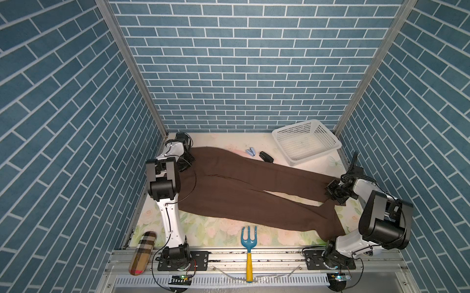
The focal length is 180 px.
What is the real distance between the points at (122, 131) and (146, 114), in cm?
24.9
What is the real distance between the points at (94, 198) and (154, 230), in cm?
29.2
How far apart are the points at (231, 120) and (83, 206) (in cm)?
83.8
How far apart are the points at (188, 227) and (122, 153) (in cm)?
45.9
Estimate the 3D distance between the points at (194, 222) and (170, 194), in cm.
32.4
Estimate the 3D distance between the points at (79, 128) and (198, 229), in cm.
61.0
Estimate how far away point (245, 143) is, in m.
1.178
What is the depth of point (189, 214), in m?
0.877
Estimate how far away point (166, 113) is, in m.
1.145
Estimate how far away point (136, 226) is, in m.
0.848
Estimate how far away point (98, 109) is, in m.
0.696
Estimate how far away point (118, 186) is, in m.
0.801
